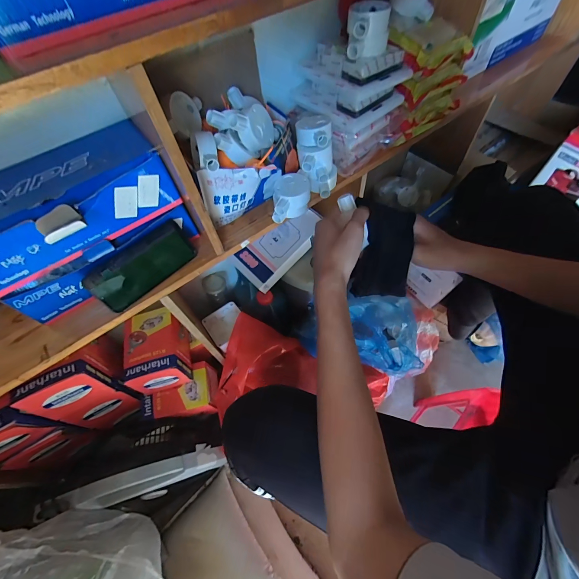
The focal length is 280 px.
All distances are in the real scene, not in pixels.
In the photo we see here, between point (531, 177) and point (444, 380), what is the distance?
0.722 m

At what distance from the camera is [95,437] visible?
2.180 ft

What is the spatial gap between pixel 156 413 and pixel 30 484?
0.261m

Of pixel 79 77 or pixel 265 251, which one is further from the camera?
pixel 265 251

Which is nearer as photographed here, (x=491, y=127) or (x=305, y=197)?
(x=305, y=197)

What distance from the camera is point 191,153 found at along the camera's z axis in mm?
474

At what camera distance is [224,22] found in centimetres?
29.3

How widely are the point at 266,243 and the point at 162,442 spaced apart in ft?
1.722

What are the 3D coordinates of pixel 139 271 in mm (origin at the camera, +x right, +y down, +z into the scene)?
(-249, -31, 461)

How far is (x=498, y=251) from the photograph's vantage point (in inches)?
14.99

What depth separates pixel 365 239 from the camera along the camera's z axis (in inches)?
16.45

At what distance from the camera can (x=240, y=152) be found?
0.461 m

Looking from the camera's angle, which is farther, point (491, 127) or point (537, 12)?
point (491, 127)

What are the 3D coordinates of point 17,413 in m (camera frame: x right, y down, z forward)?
(-0.485, 0.221, 0.493)

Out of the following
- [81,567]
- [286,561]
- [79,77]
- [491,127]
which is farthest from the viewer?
[491,127]

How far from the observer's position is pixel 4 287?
372 millimetres

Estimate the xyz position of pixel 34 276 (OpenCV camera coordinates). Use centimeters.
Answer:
(-35.4, -1.8, 38.5)

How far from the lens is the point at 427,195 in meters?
0.912

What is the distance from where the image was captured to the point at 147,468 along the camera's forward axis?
55.6 centimetres

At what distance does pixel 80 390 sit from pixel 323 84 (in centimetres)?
76.1

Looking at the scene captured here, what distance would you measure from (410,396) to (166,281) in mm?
889

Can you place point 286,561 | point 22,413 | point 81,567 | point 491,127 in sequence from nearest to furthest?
point 81,567 → point 22,413 → point 286,561 → point 491,127

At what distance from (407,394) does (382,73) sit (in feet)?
3.045
